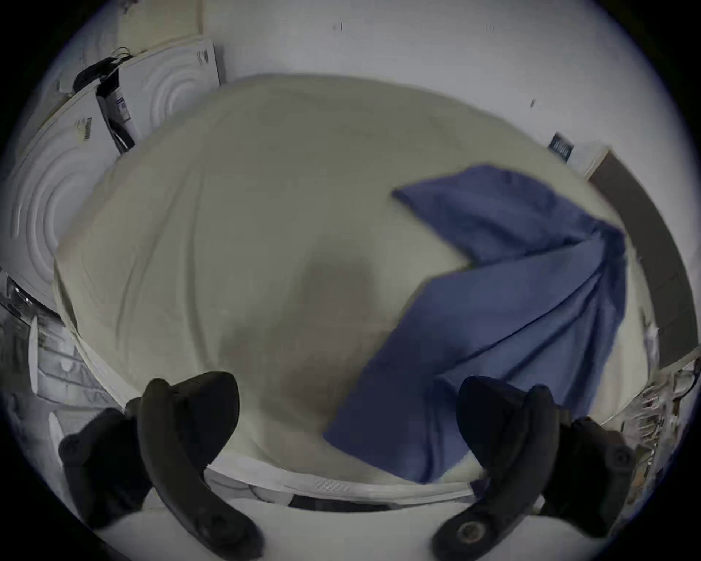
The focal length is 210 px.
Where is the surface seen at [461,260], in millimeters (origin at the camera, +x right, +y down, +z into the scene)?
(74, -14, 126)

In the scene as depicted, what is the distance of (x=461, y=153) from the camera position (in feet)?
0.61

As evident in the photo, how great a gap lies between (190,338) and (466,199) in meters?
0.22

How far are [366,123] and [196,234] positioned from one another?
22.0cm

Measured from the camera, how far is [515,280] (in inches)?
4.72

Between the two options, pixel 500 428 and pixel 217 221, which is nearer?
pixel 500 428

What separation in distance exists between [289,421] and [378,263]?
98 millimetres

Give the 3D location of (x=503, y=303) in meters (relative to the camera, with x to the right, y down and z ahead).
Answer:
(0.103, 0.015, 0.115)

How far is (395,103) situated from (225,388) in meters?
0.40

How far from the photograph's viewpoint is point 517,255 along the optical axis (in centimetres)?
13.3

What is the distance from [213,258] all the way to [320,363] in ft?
0.31

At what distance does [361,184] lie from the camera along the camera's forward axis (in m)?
0.15

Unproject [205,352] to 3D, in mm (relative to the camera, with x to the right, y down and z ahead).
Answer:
(-80, 39, 91)

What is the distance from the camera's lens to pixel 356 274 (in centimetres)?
11.7

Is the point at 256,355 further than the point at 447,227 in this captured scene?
No

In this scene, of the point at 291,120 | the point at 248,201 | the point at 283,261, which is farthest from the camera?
the point at 291,120

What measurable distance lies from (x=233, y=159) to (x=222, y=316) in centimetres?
16.6

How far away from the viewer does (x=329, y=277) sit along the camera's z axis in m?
0.12

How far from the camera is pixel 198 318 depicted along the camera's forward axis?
9.9cm

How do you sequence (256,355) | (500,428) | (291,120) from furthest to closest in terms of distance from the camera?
(291,120) > (256,355) > (500,428)

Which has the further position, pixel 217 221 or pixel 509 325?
pixel 217 221

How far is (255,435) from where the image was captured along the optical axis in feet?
0.26

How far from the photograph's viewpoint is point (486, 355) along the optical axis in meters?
0.10
